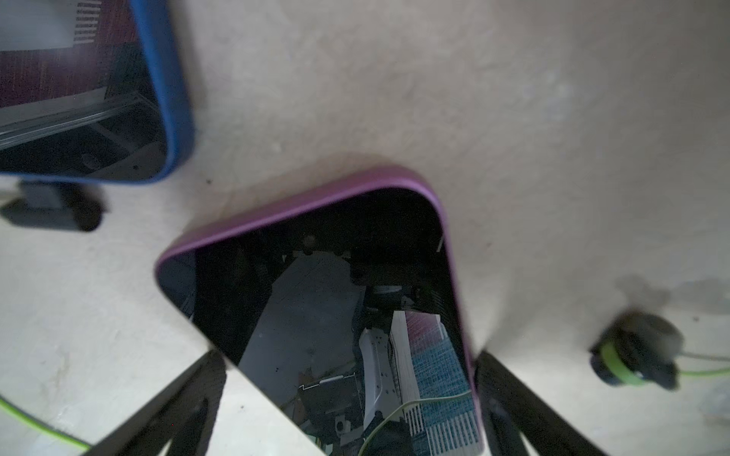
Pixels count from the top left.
Along the viewing direction, how far away is the point at (206,274)? Tell me briefly.
Maybe 7.2 cm.
Distance of the point at (211,293) from the lens? Answer in a sentence.
It's 7.6 cm away.
From the camera, how far is the point at (190,424)? Tell me briefly.
About 8.1 cm.
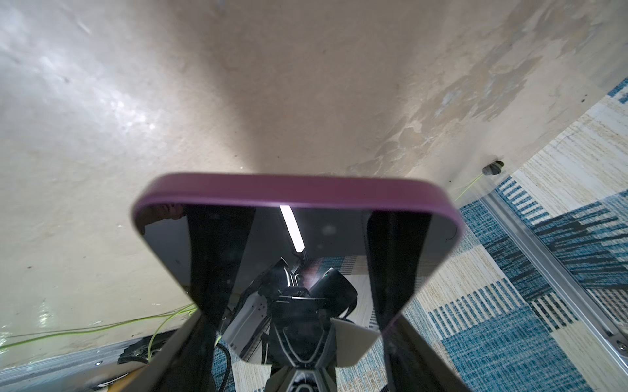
Along the viewing direction, how far away is the point at (252,62)? Tell me briefly.
Maybe 7.2 cm.
Distance of the point at (214,72) from the lens? Answer in a sentence.
It's 7.0 cm away.
From the camera, how far is the point at (344,164)? Tell me briefly.
About 14.7 cm.
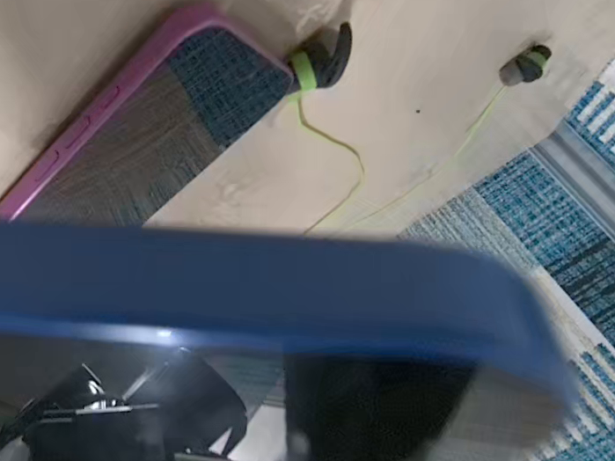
Along the viewing direction, how far away is the point at (613,190)? Tell me briefly.
Maybe 69.4 cm.
Distance of the point at (428,193) from the lens? Answer in a sentence.
It's 57.3 cm away.
From the camera, how far is the point at (209,202)? Tell me briefly.
About 27.4 cm.
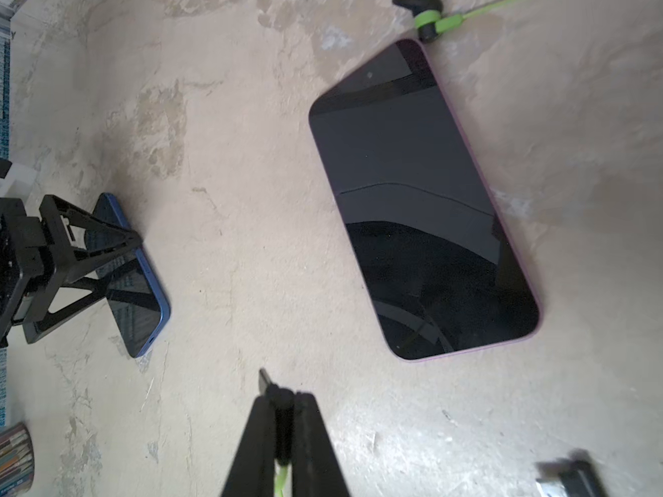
Along the viewing direction, how far away is the point at (13,318)? Tell me briefly.
Maybe 21.8 cm.
Distance of the point at (472,110) from the lens? Answer in a sentence.
It's 17.7 cm away.
From the camera, how far is the point at (583,151)? Tell me briefly.
About 15.9 cm.
